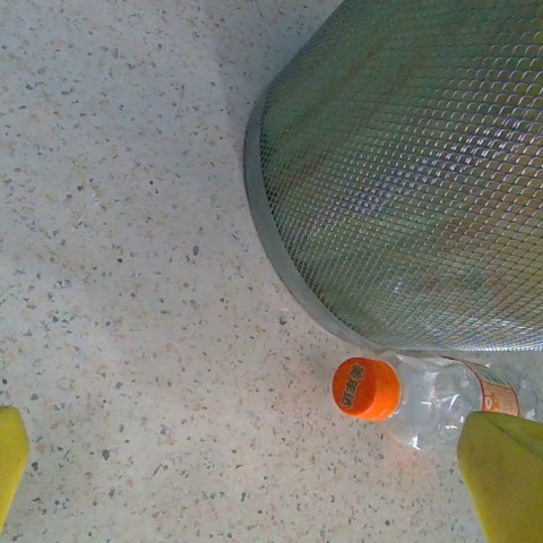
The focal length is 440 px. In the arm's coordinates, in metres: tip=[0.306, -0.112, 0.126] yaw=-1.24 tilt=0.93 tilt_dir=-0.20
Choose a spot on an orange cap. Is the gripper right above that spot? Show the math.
Orange cap: at (367, 387)
Going straight down, the gripper lands at: (91, 416)
Error right in the picture: about 0.120 m
Error up in the picture: about 0.014 m
Picture right, in the arm's axes = (cos(yaw), sin(yaw)) = (cos(-1.24), sin(-1.24)) = (0.325, -0.946)
Picture up, in the arm's axes = (-sin(yaw), cos(yaw)) = (0.946, 0.325)
Move = error right * picture right + error up * picture up = 0.120 * (0.325, -0.946) + 0.014 * (0.946, 0.325) = (0.052, -0.109) m
Target = tip + move = (0.306, -0.112) + (0.052, -0.109) = (0.358, -0.221) m
Distance to move = sqrt(0.052^2 + (-0.109)^2) = 0.121 m
Lined up (within 0.02 m)? 0.121 >= 0.02, so no
